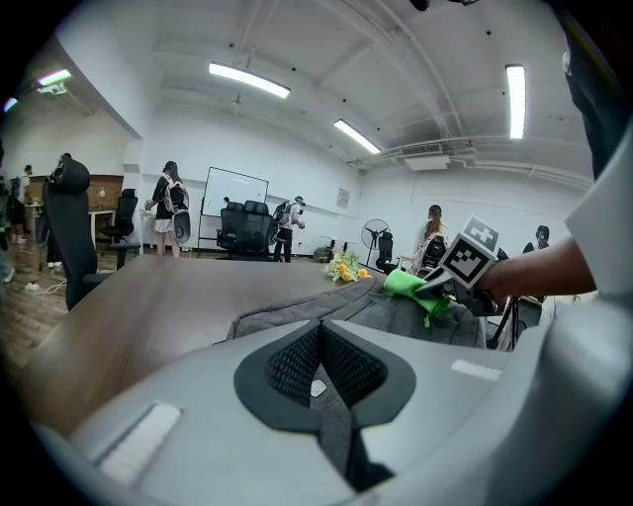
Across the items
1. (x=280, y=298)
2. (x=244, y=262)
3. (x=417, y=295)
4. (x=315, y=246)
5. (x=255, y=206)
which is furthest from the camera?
(x=315, y=246)

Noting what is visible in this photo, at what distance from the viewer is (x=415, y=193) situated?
318.4 centimetres

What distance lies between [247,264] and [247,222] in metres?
1.389

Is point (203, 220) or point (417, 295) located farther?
point (203, 220)

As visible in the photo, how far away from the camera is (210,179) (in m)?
2.210

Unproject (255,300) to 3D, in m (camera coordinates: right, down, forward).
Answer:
(-0.153, 0.129, 0.343)

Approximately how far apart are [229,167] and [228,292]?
324.4 centimetres

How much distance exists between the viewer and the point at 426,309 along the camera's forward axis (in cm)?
26.4

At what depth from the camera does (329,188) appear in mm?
3970

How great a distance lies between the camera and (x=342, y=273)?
2.022ft

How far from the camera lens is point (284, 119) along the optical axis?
2582mm

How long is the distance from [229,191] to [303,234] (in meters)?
2.033

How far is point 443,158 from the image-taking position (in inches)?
82.21

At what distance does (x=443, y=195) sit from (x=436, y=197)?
0.165 meters

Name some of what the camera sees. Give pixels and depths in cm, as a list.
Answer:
- cloth [408, 284]: 30.4 cm
- backpack [326, 311]: 27.4 cm

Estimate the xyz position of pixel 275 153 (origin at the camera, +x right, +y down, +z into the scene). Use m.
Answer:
(-0.950, -2.156, 2.984)

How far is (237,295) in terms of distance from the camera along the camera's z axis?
0.348m

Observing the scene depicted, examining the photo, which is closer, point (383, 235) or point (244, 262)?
point (244, 262)
